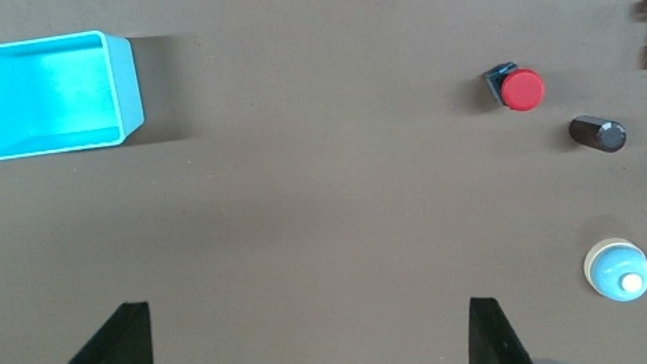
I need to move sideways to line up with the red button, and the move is 17 centimeters to the right.
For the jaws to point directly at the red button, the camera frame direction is up.
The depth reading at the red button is 49 centimeters.
